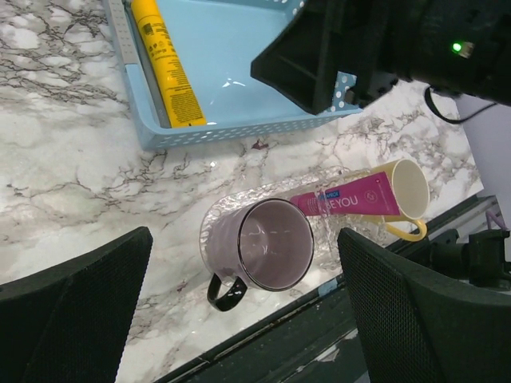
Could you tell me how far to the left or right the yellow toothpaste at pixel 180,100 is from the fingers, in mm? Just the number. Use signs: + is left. +82
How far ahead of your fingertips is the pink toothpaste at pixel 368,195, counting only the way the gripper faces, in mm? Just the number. 123
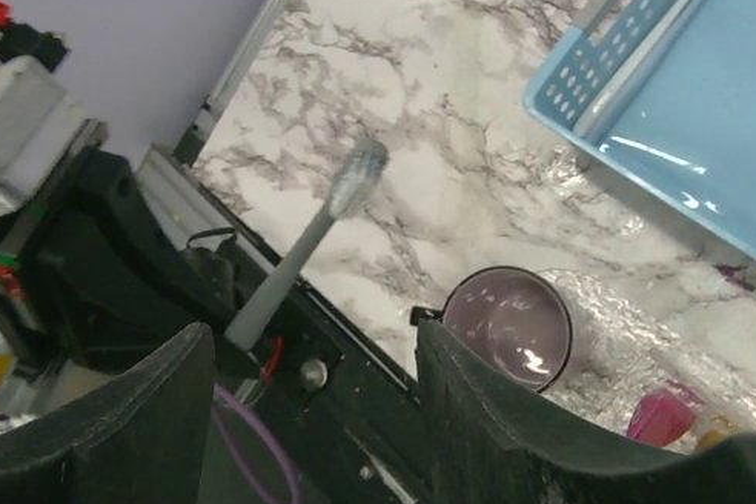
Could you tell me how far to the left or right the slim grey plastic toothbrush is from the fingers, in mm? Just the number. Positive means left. +25
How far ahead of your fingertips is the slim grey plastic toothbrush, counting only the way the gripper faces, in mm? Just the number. 61
